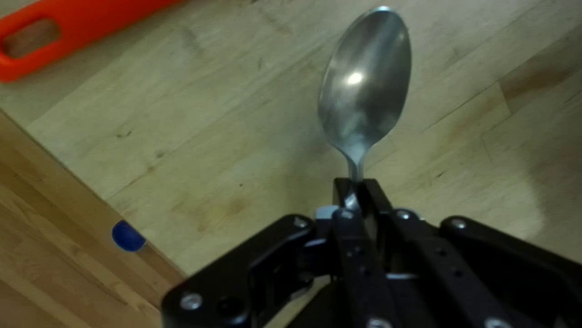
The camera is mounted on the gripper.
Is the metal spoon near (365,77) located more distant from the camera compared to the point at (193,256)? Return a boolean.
False
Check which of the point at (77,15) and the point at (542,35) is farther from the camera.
The point at (542,35), it's more distant.
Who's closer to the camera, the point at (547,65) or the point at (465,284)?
It looks like the point at (465,284) is nearer.
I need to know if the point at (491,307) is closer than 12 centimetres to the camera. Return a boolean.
True
